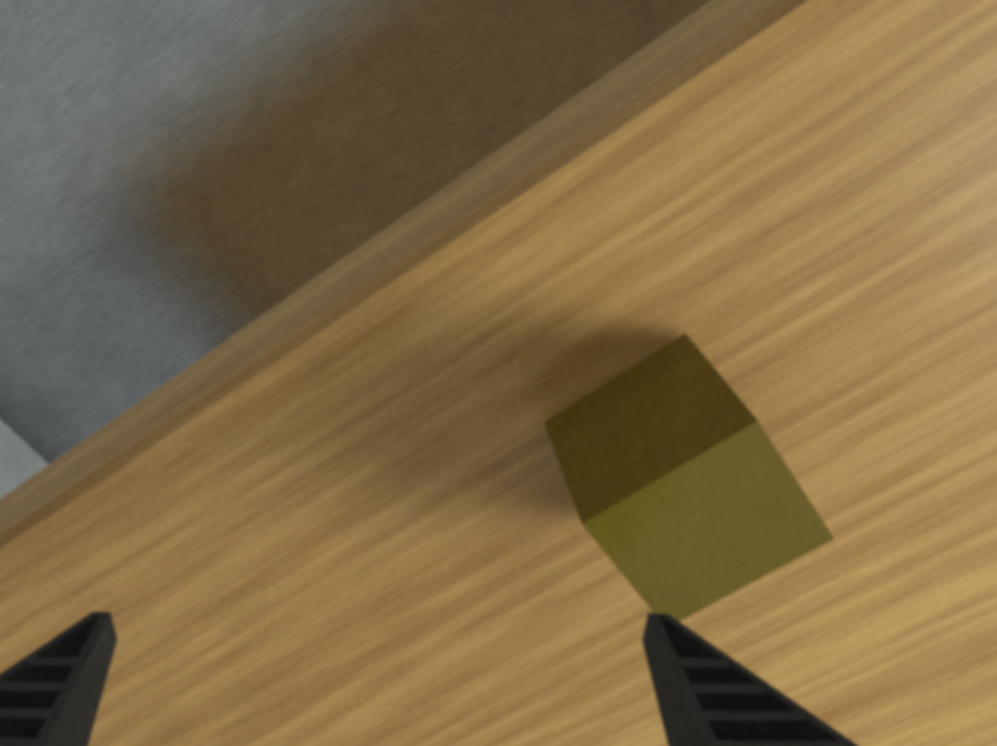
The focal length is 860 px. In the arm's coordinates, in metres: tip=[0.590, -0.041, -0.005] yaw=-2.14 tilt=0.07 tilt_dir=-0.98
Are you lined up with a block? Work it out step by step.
Block: pixel (682, 482)
Going straight down, the gripper lands at: (375, 473)
Offset right in the image ≈ 0.050 m
Offset up in the image ≈ 0.020 m
Image right, in the arm's axes = (cos(yaw), sin(yaw)) = (cos(-2.14), sin(-2.14)) = (-0.539, -0.842)
Image up, in the arm's axes = (-sin(yaw), cos(yaw)) = (0.842, -0.539)
Move = offset right × image right + offset up × image up = 0.050 × (-0.539, -0.842) + 0.020 × (0.842, -0.539) = (-0.010, -0.053) m
Target = tip + move = (0.590, -0.041) + (-0.010, -0.053) = (0.580, -0.094) m
Distance to move = √((-0.010)² + (-0.053)²) = 0.054 m
Lined up (within 0.02 m)? 0.054 ≥ 0.02, so no
